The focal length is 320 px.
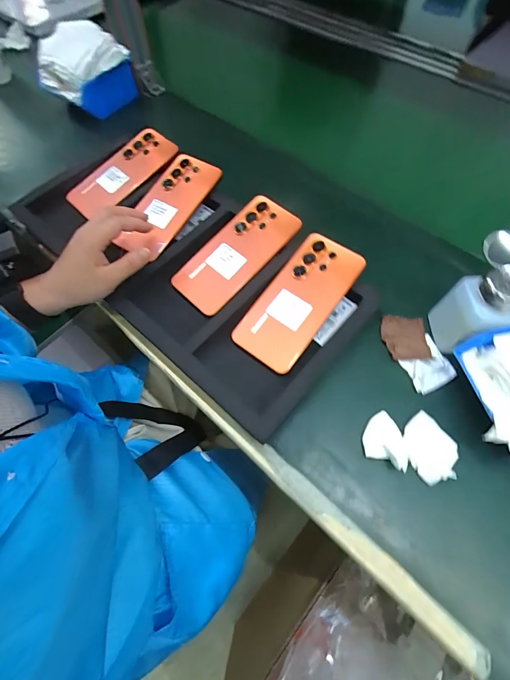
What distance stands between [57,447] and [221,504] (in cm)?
29.8

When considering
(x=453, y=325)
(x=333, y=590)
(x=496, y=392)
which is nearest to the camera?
(x=496, y=392)

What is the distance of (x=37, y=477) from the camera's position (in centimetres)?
19.3

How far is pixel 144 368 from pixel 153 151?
1.161 feet

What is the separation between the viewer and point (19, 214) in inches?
18.40

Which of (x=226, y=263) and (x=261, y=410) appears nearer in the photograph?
(x=261, y=410)

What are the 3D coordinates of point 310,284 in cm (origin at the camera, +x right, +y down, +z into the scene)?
(6.6, -6.5, 38.1)

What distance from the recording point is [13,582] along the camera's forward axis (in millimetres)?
158

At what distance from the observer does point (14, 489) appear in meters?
0.180

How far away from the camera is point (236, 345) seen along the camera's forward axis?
0.369 meters

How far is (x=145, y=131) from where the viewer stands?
0.509 metres

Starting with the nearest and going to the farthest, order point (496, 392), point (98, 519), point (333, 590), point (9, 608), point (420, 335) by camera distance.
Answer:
point (9, 608) → point (98, 519) → point (496, 392) → point (420, 335) → point (333, 590)

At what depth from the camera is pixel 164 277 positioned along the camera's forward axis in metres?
0.412

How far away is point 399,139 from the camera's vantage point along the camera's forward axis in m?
0.968

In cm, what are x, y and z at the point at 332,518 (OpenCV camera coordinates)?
(7.3, 16.9, 30.6)

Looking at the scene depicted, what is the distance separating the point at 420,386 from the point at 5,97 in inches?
39.47

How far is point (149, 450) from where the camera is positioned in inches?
16.76

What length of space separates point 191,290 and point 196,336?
0.072m

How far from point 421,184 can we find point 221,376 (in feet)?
3.511

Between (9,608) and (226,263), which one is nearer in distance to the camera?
(9,608)

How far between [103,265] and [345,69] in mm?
843

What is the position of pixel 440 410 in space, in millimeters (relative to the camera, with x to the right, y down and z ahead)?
(199, 76, 348)

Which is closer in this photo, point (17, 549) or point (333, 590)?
point (17, 549)
